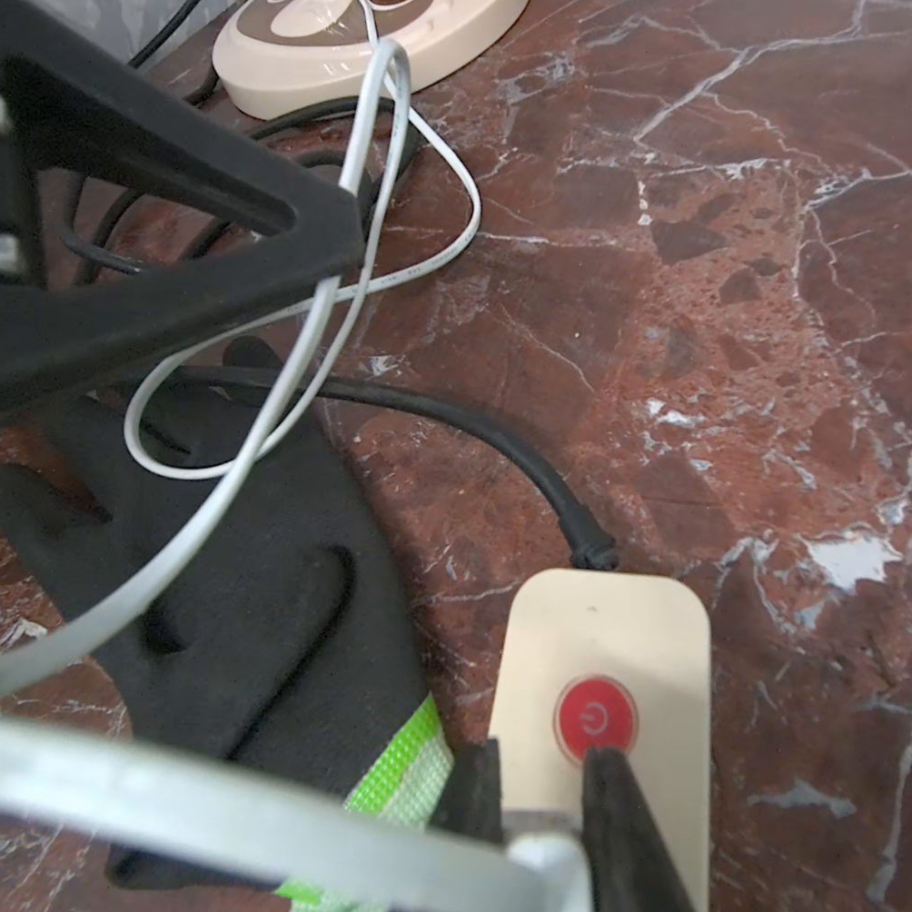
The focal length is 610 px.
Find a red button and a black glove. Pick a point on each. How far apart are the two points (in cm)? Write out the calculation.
Red button: pixel (596, 705), depth ≈ 12.9 cm
Black glove: pixel (262, 671), depth ≈ 15.9 cm
Gap across the image ≈ 8.4 cm
Depth gap = 15.9 − 12.9 = 3.0 cm
Total distance = √(gap across the image² + depth gap²) = √(8.4² + 3.0²) = 8.9 cm
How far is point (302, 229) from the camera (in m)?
0.131
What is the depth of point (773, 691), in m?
0.149
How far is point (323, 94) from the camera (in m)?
0.352
